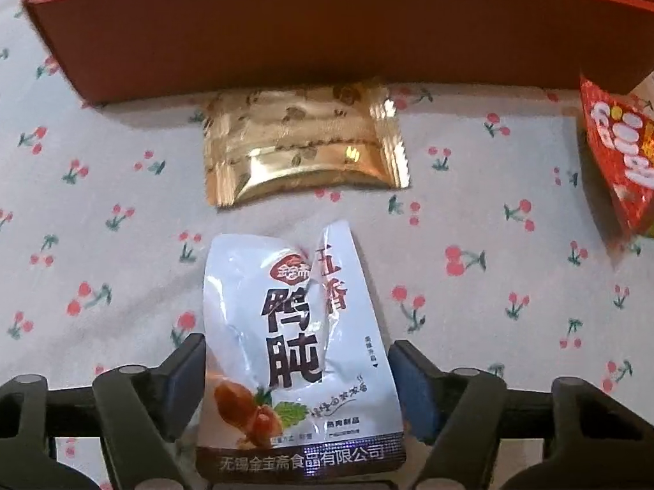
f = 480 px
Suppose the image is mirrored top-to-bottom; is the gold wrapper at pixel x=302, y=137 then positioned lower in it than the long white packet at pixel x=302, y=401? yes
In a coordinate system for this image where y increases upward, would the gold wrapper get a lower y value than the long white packet at pixel x=302, y=401? no
Taking x to grow rightward, would the offset dx = x_object - x_centre for the red crisp bag at pixel x=642, y=165 be positive or negative? positive
